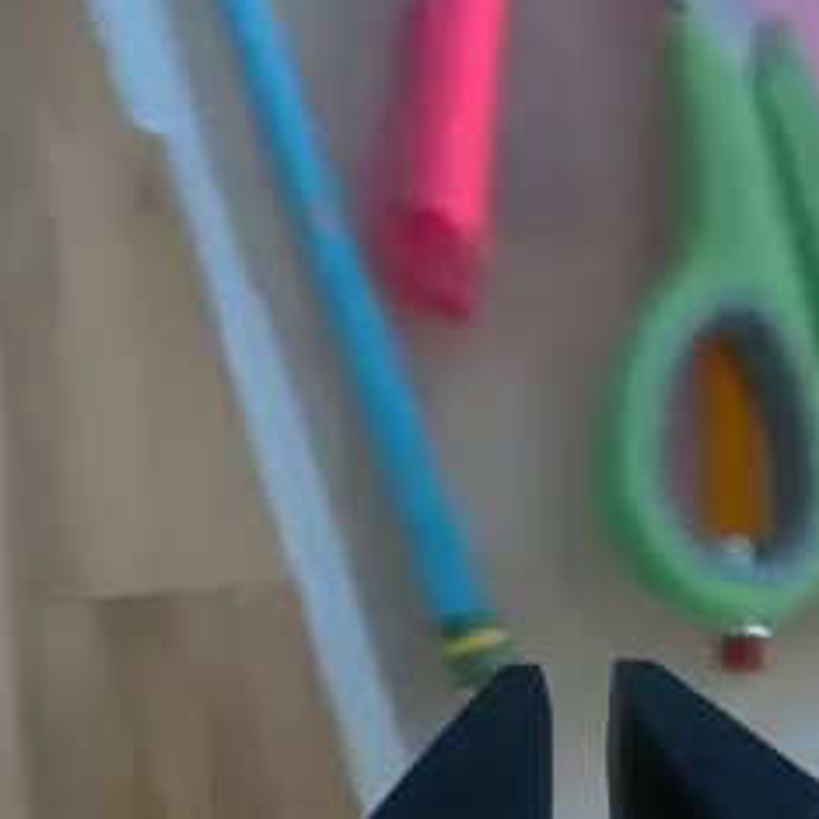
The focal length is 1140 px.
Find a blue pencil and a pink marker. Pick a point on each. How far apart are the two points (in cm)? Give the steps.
Blue pencil: pixel (341, 271), depth ≈ 16.1 cm
Pink marker: pixel (449, 71), depth ≈ 16.6 cm
Difference across the image ≈ 3.4 cm
Depth difference = 16.6 - 16.1 = 0.5 cm
Distance = √(difference across the image² + depth difference²) = √(3.4² + 0.5²) = 3.4 cm
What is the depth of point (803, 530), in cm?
15.3
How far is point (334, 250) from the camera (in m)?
0.162
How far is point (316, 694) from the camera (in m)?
0.153
